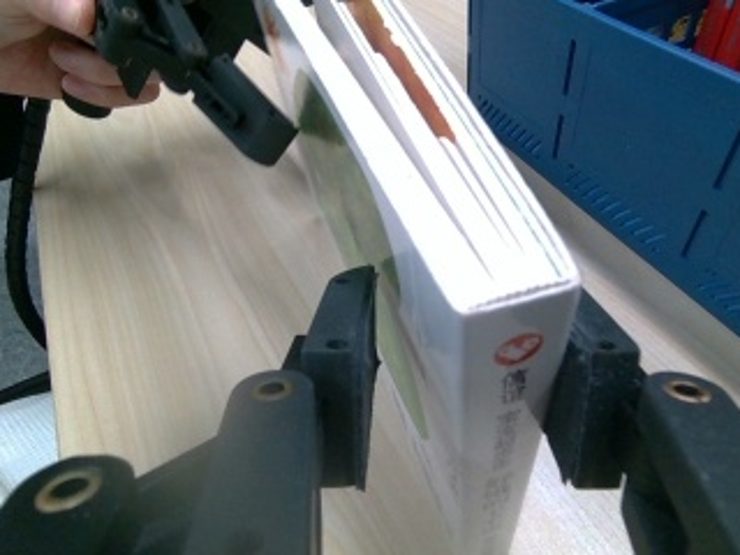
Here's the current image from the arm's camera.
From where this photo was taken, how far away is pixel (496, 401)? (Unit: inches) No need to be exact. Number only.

3

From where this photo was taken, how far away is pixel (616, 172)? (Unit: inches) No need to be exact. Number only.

8

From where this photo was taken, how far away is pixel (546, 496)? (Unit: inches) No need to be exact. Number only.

6

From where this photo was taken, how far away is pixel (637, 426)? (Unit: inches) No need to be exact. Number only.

3

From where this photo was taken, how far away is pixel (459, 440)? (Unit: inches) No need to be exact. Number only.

3

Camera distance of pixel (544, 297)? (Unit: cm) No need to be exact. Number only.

6

